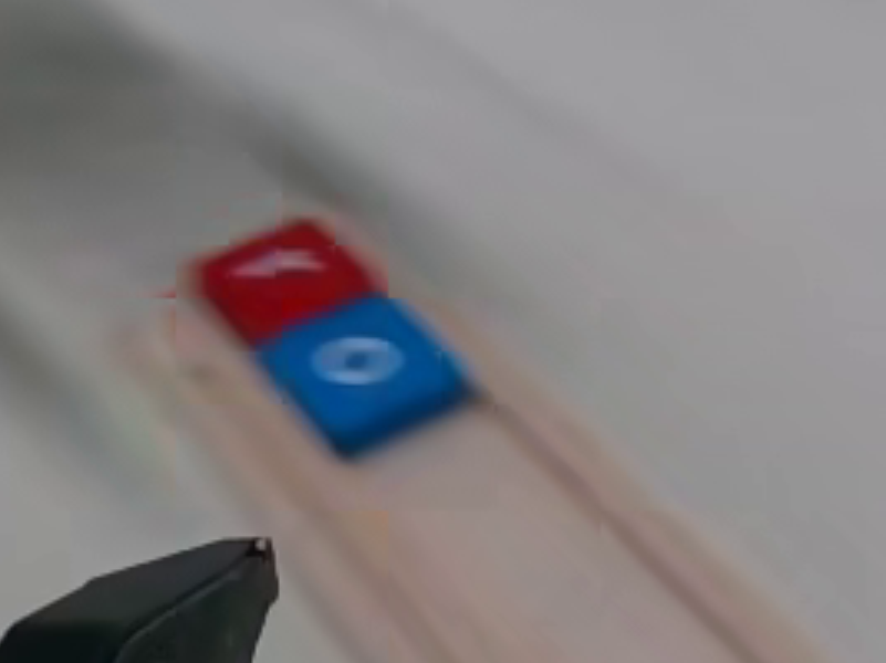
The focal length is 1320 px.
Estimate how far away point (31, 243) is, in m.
0.291
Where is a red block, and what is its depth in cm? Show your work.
Position in the image: (293, 273)
Endpoints: (215, 308), (346, 251)
Size in the image = √((346 - 215)² + (308 - 251)²) = 143 px
True size ≈ 2.9 cm
Distance = focal length × true size / size in the image = 1320 × 2.9 / 143 = 26.8 cm
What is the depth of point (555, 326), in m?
0.279
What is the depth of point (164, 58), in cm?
34.8
